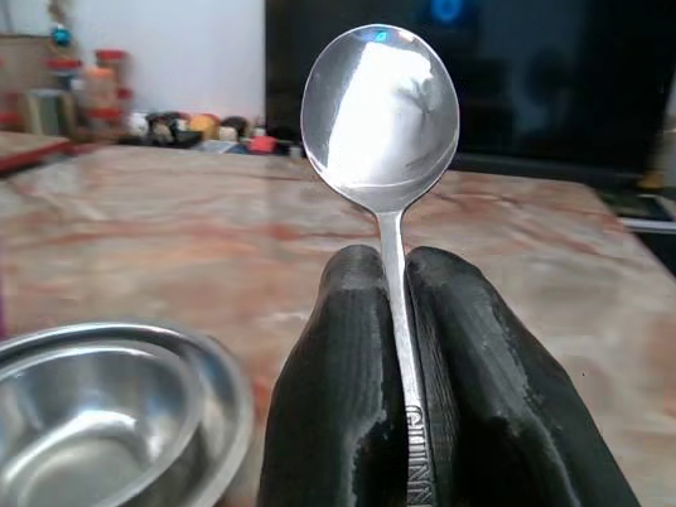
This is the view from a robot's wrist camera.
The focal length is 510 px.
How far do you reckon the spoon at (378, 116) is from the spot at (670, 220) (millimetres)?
Roughly 1139 mm.

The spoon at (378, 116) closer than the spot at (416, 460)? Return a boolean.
False

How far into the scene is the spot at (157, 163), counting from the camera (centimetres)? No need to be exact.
Roughly 86 cm.

